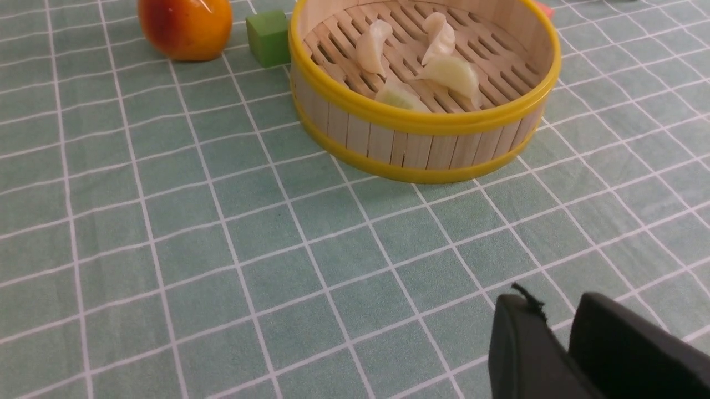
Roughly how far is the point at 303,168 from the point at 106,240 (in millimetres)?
147

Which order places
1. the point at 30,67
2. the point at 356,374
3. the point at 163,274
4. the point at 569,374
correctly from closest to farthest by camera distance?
1. the point at 569,374
2. the point at 356,374
3. the point at 163,274
4. the point at 30,67

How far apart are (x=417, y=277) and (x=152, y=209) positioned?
0.635ft

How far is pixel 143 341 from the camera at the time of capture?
298 millimetres

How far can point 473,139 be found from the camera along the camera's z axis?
36.1 centimetres

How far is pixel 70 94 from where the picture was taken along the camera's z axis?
0.43 m

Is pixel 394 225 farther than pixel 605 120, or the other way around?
pixel 605 120

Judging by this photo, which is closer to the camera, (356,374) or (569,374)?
(569,374)

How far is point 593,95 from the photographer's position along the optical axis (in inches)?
19.27

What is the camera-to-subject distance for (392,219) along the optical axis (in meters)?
0.37

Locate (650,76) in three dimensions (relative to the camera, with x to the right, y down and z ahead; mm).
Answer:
(300, -134, 518)

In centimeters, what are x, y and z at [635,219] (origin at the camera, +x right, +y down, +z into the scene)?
(21.3, 1.0, 38.8)

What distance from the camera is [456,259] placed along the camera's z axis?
350mm

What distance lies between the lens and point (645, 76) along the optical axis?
20.36 inches

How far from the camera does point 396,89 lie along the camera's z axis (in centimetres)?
38.4

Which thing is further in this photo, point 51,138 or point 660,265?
point 51,138

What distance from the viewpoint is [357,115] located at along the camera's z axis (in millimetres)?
356

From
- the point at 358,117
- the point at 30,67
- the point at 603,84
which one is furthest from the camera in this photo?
the point at 603,84

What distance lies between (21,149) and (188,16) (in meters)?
0.17

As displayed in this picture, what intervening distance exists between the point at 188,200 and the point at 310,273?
109 millimetres

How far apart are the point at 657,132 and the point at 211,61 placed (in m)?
0.41

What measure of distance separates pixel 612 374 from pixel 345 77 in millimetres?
356

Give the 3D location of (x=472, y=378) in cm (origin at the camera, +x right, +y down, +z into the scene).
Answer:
(6.7, 10.2, 29.7)
